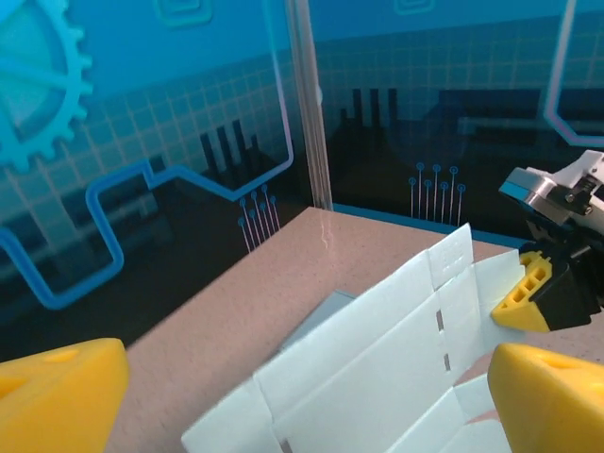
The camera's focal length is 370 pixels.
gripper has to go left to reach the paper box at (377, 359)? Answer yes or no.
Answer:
no
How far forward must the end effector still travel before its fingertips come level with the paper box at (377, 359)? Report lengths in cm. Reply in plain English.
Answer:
11.1 centimeters in the pointing direction.
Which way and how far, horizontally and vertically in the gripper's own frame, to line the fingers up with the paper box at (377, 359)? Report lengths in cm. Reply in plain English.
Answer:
Move the gripper 4.7 centimeters to the right and 11.8 centimeters down.
